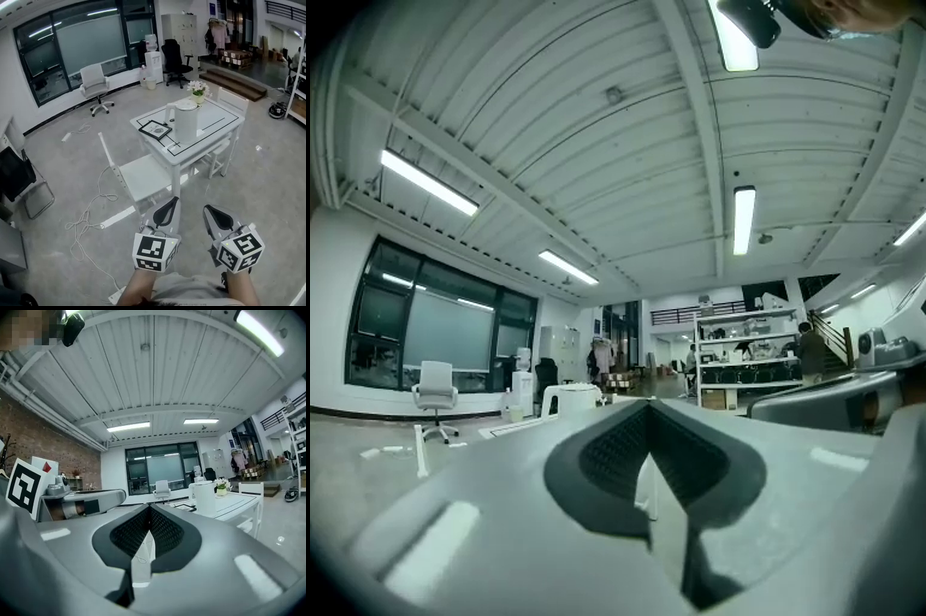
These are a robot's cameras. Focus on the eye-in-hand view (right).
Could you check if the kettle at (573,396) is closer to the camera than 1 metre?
Yes.
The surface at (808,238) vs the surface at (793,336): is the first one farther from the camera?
No.
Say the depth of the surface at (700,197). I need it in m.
1.74 metres.
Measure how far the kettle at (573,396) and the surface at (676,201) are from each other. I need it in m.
2.15 metres.
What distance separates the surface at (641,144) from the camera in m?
1.26 metres.
